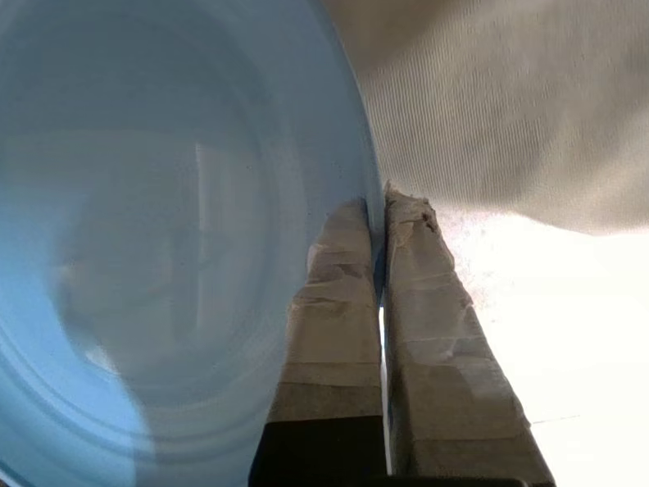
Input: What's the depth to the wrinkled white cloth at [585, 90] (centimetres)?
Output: 15.8cm.
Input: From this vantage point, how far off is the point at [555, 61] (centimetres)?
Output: 15.1cm.
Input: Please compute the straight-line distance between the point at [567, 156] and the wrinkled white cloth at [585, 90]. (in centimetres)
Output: 2.4cm.
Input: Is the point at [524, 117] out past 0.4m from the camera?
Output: No.
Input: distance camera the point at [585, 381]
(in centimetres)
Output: 67.3cm.
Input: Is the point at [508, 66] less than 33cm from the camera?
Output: Yes.
